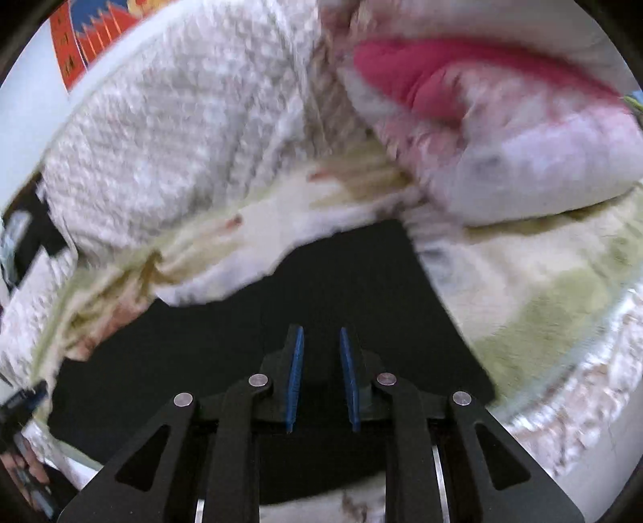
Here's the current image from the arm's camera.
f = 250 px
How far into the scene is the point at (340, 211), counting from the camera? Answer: 28.8 centimetres
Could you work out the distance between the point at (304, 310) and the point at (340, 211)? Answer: 15.1 centimetres
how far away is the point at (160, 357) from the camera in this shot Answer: 21.4 centimetres
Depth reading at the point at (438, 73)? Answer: 16.4 centimetres
